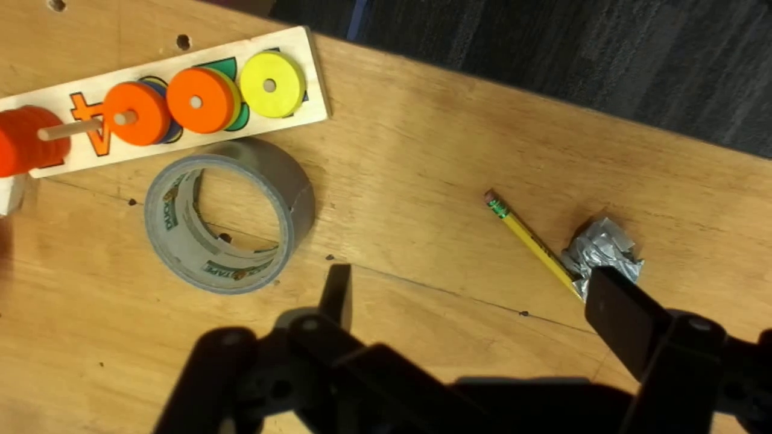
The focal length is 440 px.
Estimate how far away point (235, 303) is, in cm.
34.1
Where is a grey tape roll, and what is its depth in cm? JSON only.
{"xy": [229, 270], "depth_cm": 29.2}
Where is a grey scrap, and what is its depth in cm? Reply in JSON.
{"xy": [601, 246], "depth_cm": 26.9}
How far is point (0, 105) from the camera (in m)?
0.290
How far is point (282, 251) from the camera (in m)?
0.265
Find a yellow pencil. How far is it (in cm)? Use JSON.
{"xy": [497, 205], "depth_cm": 27.9}
